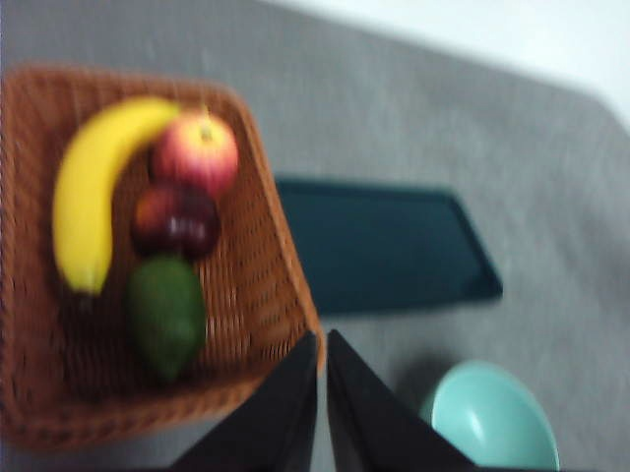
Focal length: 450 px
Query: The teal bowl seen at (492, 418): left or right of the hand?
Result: Pretty sure it's right.
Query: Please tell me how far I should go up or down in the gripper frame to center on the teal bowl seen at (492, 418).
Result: It's 22.2cm down.
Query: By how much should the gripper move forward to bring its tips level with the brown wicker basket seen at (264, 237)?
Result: 24.0cm.
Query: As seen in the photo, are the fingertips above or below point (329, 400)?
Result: The fingertips appear above point (329, 400) in the photo.
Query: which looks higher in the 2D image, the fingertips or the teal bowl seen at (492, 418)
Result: In the 2D image, the fingertips appear higher than the teal bowl seen at (492, 418).
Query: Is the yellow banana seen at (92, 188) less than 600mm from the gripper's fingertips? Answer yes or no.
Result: Yes.
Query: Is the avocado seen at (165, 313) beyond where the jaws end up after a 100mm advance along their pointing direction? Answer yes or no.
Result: Yes.
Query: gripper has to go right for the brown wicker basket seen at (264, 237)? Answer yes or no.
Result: No.
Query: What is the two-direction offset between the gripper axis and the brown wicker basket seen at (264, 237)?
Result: You'd move 4.9cm to the left and 5.9cm down.
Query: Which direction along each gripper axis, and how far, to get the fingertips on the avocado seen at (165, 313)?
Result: Move the gripper 10.1cm to the left, 7.6cm down and 14.7cm forward.
